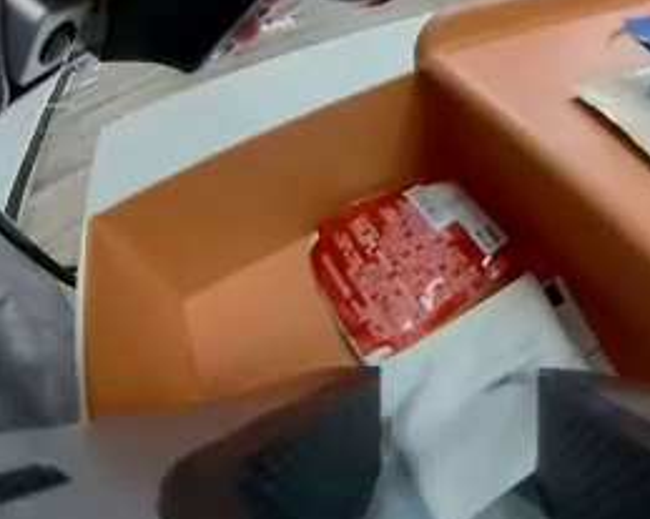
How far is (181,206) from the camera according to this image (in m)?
0.131

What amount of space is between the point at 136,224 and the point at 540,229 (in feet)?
0.422

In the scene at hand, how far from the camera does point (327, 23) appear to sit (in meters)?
2.109

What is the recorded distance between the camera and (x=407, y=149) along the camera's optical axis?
0.142m

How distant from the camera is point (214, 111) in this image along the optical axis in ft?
0.855

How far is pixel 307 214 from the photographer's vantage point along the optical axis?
0.152 m

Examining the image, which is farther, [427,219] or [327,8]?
[327,8]

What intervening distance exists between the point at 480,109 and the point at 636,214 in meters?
0.054

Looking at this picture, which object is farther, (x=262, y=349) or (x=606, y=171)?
(x=262, y=349)

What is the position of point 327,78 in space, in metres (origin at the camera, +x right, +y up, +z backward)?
(-0.004, 0.126, -0.255)

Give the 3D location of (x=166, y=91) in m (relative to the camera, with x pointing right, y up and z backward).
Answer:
(-0.905, 0.862, -2.007)

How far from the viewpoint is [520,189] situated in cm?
9.6

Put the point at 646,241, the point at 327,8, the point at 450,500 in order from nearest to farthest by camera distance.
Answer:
the point at 646,241 < the point at 450,500 < the point at 327,8

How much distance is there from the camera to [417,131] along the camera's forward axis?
5.41 inches

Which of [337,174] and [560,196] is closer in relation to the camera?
[560,196]

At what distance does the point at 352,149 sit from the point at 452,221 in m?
0.046

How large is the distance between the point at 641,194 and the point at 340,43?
0.281m

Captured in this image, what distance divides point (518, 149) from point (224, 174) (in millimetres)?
92

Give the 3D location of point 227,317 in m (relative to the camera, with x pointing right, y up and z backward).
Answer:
(-0.038, -0.022, -0.155)

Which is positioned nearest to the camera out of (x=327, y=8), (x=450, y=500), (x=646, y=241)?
(x=646, y=241)

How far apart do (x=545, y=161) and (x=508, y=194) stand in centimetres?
2.8

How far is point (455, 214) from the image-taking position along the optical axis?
0.436 feet

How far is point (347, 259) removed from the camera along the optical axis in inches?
5.65
